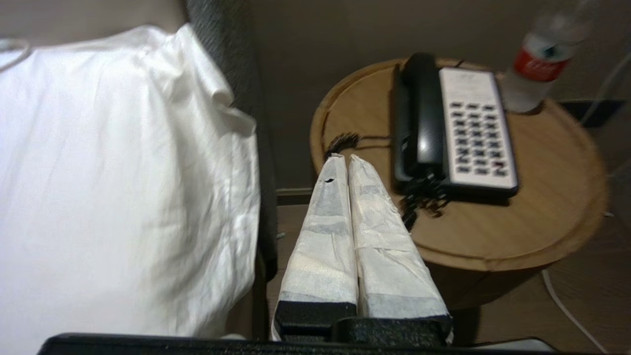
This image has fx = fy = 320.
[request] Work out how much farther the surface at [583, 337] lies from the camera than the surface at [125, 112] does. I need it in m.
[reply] 0.528 metres.
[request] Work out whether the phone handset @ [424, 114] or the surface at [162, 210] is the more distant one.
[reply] The phone handset @ [424, 114].
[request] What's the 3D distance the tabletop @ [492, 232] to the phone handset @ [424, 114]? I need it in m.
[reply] 0.164 metres.
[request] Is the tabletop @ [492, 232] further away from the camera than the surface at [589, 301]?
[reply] No.
